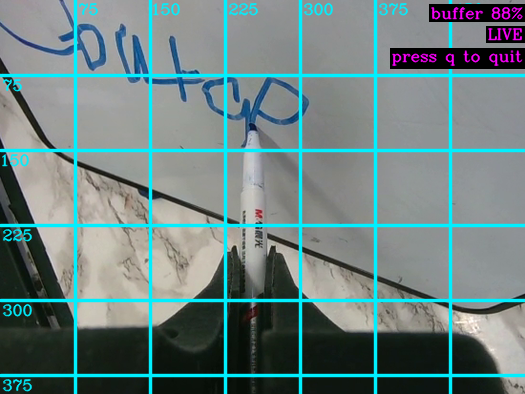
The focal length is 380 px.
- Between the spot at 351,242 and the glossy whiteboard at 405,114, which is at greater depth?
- The spot at 351,242.
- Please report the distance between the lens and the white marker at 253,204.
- 13.9 centimeters.
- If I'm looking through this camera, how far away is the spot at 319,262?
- 25.7 centimeters.
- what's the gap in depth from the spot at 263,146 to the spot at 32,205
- 15.5 centimeters.
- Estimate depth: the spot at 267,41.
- 12.7 centimeters.
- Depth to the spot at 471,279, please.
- 19.5 centimeters.
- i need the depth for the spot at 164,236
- 29.0 centimeters.
